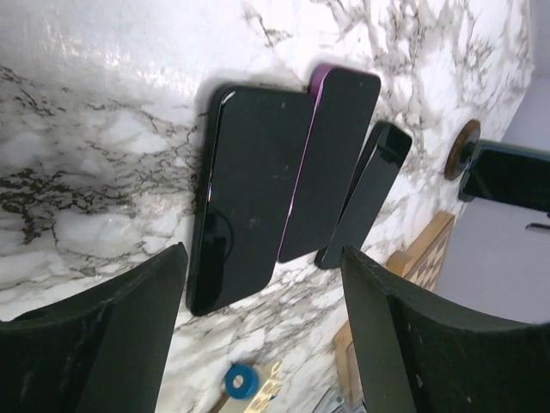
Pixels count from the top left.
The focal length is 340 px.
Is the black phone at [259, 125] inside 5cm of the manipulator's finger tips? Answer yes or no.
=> No
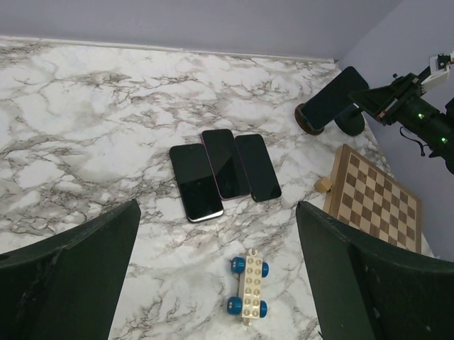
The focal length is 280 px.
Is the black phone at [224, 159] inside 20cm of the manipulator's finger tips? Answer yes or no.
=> No
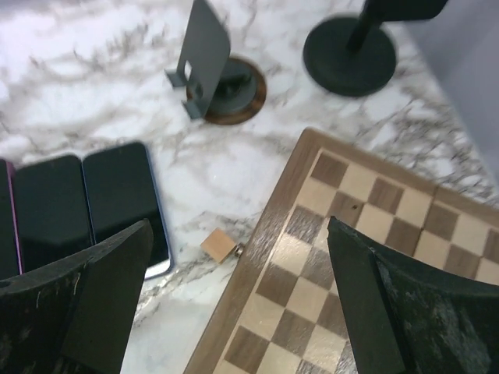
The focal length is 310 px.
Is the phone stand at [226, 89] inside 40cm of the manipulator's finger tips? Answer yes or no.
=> Yes
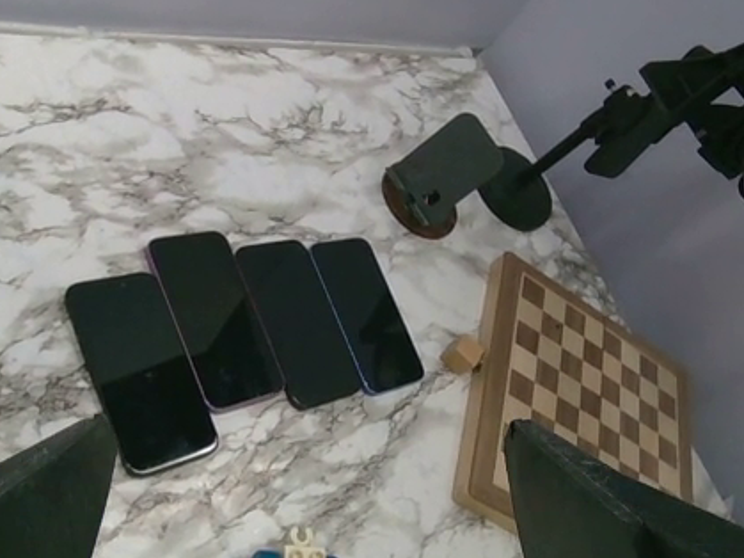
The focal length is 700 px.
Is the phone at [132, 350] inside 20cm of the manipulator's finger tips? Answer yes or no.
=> No
